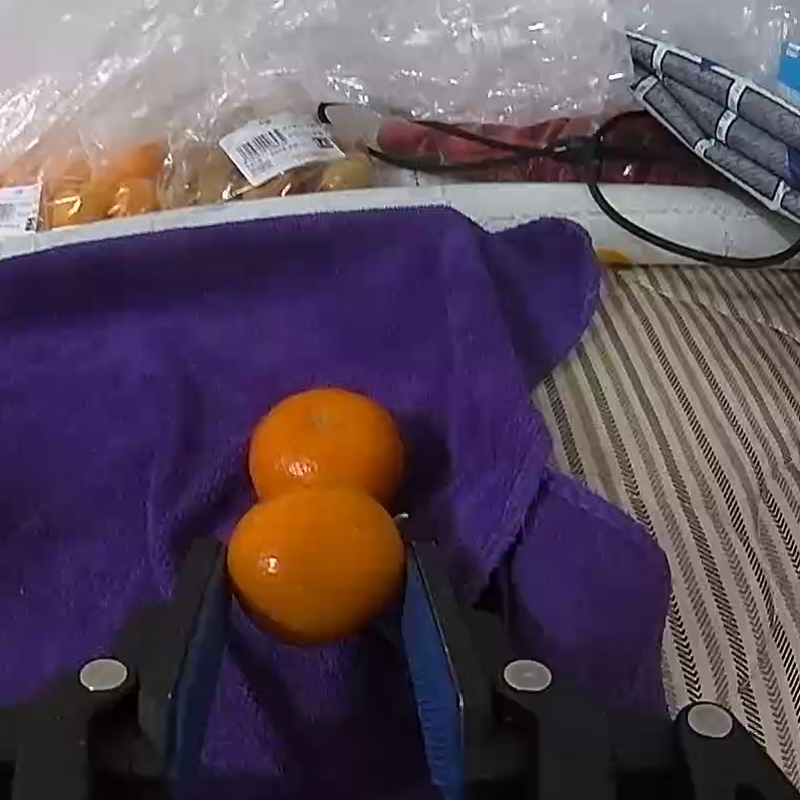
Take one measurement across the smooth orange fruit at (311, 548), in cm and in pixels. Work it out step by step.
True span ≈ 2.9 cm
Edge pixels: (292, 490), (341, 637)
Span in pixels = √((341 − 292)² + (637 − 490)²) = 155 px
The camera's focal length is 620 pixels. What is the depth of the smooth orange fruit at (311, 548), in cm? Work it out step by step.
Distance from the camera = focal length × true span ÷ span in pixels = 620 × 2.9 ÷ 155 = 11.6 cm
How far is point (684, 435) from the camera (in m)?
0.17
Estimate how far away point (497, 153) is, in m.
0.26
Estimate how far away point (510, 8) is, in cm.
26.4
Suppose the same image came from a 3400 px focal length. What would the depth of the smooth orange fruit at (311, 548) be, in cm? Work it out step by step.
Distance from the camera = focal length × true span ÷ span in pixels = 3400 × 2.9 ÷ 155 = 63.6 cm
